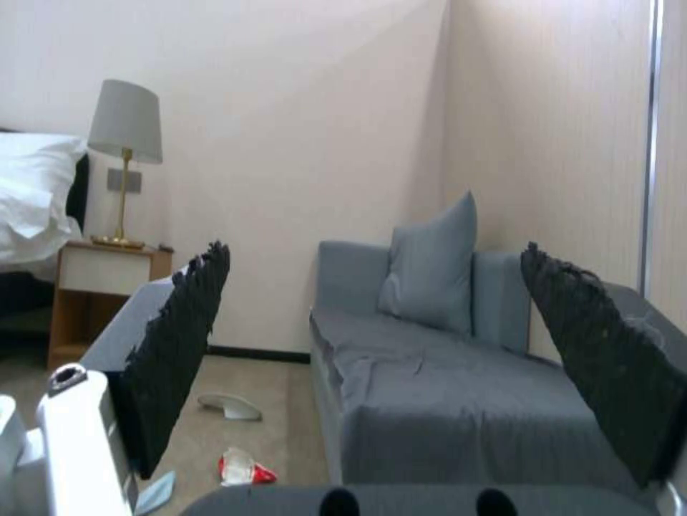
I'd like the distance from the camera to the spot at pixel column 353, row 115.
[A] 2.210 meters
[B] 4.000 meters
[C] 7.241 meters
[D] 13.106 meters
A
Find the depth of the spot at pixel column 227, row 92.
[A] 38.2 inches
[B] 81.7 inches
B
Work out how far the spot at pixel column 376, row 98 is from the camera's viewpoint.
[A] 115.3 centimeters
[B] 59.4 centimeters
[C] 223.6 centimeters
C
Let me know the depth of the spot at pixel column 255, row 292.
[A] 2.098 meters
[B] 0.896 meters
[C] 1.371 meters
A
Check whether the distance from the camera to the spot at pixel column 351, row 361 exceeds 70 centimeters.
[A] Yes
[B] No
A
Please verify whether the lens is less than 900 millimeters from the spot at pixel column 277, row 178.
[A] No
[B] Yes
A
